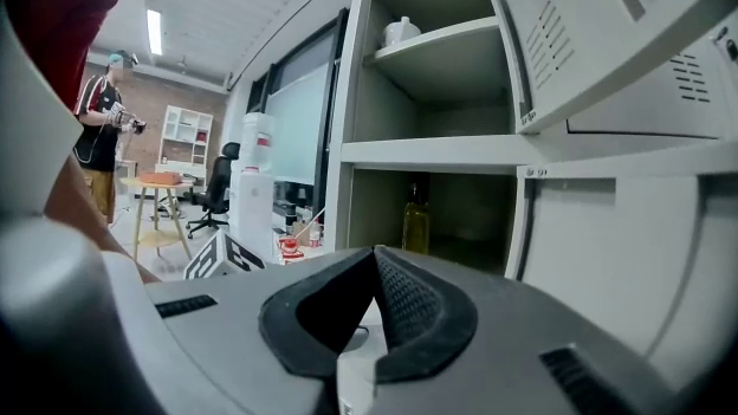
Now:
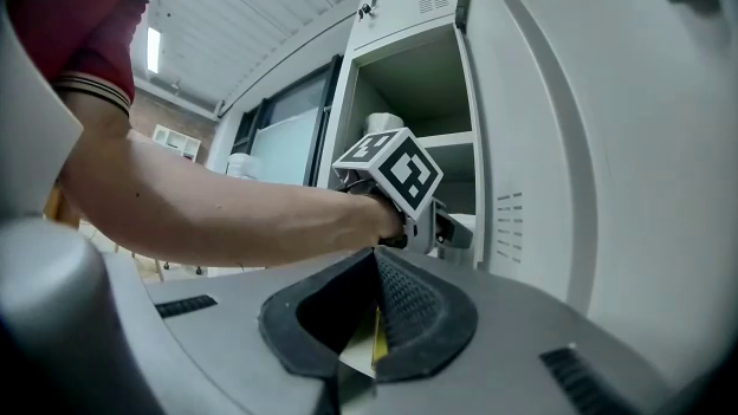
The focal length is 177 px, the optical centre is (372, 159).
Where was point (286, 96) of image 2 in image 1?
[294, 58]
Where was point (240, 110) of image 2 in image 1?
[249, 79]
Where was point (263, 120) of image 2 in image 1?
[273, 85]
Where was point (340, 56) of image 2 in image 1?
[346, 8]
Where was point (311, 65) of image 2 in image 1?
[317, 22]
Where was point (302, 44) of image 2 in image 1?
[306, 1]
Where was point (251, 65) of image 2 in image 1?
[255, 32]
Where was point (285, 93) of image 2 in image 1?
[293, 55]
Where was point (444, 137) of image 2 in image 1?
[465, 24]
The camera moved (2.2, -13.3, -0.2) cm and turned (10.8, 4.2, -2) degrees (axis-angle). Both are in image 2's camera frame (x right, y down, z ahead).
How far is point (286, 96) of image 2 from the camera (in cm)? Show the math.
In image 1: (294, 58)
Lens distortion: too large to triangulate
Estimated depth ≈ 248.8 cm
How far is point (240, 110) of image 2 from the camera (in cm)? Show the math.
In image 1: (249, 79)
Lens distortion: too large to triangulate
Estimated depth ≈ 332.8 cm
